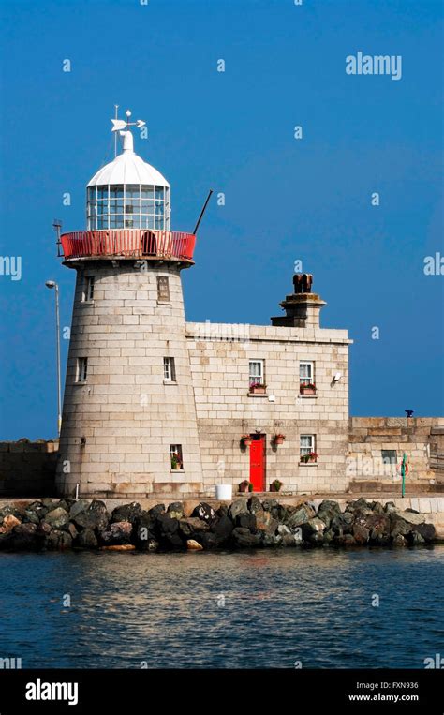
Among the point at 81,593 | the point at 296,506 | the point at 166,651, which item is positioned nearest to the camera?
the point at 166,651

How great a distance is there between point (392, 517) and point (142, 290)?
32.3 ft

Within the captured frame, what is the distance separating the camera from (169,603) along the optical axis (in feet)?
110

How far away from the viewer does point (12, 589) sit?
35031 mm

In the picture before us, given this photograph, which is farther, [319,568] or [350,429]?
[350,429]

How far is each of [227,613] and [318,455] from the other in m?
16.9

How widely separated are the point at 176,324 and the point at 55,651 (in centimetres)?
1771

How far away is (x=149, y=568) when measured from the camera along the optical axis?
3809 cm

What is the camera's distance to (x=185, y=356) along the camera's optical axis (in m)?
45.3

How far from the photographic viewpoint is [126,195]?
44.5 meters

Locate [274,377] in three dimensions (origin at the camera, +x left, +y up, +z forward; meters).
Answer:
(-1.66, -0.62, 47.88)

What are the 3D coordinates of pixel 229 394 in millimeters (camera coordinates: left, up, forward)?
(-216, -1122, 46812)

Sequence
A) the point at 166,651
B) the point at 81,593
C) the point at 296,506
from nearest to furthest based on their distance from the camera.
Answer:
the point at 166,651 → the point at 81,593 → the point at 296,506

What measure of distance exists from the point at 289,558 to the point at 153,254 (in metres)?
9.90

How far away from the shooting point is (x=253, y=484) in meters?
47.4

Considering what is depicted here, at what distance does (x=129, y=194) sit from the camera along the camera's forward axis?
146ft

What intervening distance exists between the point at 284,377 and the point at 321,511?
5.90 metres

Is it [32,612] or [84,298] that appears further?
[84,298]

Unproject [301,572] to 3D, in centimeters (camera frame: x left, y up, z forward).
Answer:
(-197, -533, 3788)

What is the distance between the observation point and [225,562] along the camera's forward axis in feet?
129

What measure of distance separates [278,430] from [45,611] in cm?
1662

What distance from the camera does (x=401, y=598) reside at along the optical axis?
3481 centimetres

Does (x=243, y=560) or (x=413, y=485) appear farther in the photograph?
(x=413, y=485)
